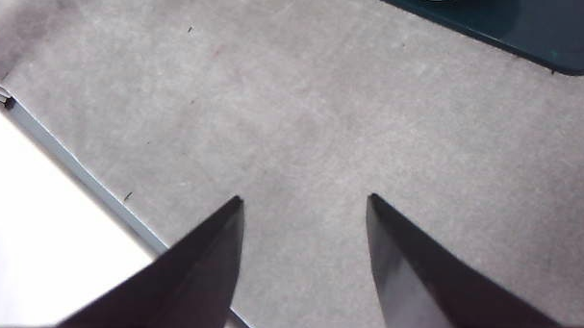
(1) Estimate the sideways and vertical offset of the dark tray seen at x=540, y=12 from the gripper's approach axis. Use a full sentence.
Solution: In the gripper frame, pointing the fingers straight at the dark tray seen at x=540, y=12 calls for a shift of 16.9 cm to the right and 2.1 cm up.
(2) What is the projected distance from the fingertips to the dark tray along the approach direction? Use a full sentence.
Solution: In the gripper's forward direction, the gap from the tips to the dark tray measures 21.0 cm.
